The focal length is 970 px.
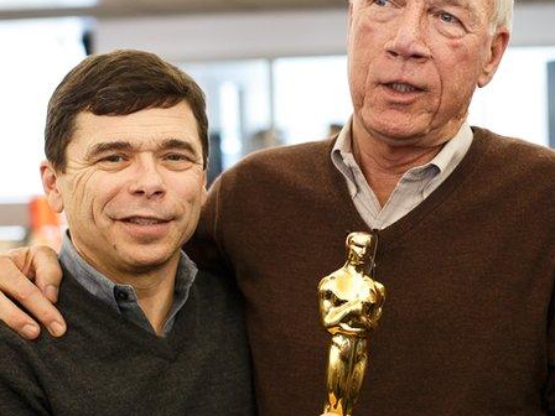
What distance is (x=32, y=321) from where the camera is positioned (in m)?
1.28

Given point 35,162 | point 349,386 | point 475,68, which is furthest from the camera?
point 35,162

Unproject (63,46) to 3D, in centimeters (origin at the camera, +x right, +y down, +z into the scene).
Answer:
(-225, -172, 1080)

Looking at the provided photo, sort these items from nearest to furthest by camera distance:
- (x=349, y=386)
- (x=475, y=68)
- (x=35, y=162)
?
(x=349, y=386), (x=475, y=68), (x=35, y=162)

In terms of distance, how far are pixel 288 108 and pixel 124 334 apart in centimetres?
822

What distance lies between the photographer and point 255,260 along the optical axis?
1514mm

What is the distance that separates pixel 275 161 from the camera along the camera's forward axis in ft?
5.27

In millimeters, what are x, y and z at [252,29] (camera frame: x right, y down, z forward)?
(-228, -1676, 9281)

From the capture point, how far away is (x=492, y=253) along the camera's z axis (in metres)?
1.39

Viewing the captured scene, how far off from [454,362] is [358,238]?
26 cm

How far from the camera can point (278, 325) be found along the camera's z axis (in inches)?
57.2

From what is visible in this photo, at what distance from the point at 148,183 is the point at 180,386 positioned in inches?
11.1

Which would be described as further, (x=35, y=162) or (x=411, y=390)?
(x=35, y=162)

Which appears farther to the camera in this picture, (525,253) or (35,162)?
(35,162)

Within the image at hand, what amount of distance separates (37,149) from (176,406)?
10186 millimetres

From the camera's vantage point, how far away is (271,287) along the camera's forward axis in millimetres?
1479

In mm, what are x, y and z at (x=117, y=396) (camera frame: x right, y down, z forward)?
(-205, 245, 1290)

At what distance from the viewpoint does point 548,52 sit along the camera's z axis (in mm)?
9024

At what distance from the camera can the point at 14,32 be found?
10.6 m

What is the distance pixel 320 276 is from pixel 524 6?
7.81 metres

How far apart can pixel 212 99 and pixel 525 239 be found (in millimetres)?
8257

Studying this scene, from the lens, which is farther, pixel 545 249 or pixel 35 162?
pixel 35 162

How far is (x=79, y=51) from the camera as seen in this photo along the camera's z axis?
10564 millimetres
